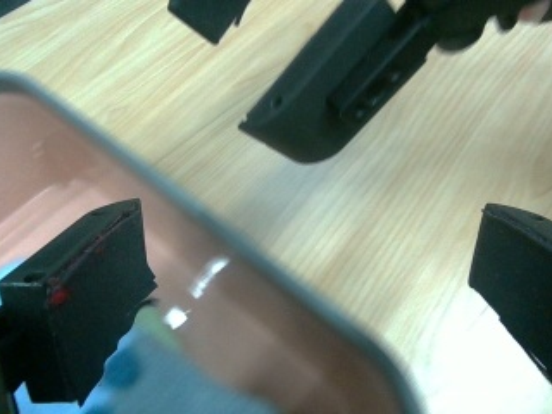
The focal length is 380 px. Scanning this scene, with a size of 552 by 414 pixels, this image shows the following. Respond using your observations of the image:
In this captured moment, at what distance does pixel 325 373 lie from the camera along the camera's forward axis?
0.192 m

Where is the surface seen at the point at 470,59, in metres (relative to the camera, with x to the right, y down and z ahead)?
(0.159, -0.121, 0.307)

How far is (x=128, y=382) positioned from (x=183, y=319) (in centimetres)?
4.1

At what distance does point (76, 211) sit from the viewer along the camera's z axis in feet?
0.811

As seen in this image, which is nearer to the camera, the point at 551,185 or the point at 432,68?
the point at 551,185

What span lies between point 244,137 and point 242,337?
0.142 meters

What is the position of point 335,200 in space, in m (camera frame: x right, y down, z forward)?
(0.039, -0.004, 0.246)

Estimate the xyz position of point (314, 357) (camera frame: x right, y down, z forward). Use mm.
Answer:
(20, 78, 193)

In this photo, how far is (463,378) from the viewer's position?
19.2 centimetres

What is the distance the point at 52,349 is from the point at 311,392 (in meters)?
0.157

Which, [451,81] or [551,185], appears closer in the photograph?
[551,185]

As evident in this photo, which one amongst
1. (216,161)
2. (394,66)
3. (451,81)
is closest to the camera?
(394,66)

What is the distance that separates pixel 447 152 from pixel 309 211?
10.8cm

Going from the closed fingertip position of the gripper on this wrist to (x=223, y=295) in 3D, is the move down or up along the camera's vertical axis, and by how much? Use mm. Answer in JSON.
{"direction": "down", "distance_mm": 43}

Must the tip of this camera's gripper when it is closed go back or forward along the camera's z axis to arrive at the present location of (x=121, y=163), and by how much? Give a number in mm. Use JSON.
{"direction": "forward", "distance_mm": 59}

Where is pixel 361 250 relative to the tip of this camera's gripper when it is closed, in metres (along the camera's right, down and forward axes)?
(0.043, 0.019, 0.115)

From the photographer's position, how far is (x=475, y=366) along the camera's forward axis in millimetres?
195

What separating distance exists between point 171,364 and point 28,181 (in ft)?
0.502

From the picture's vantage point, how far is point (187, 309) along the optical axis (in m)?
0.213

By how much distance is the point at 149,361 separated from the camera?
200mm

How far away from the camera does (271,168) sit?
26.1cm

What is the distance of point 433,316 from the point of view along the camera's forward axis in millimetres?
208

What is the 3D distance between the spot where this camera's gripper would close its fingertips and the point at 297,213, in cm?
13.0

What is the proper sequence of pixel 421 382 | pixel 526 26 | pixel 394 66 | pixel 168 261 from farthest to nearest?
1. pixel 526 26
2. pixel 168 261
3. pixel 421 382
4. pixel 394 66

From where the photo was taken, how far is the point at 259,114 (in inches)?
3.35

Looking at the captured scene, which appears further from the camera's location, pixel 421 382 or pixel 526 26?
pixel 526 26

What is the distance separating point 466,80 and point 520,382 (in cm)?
21.9
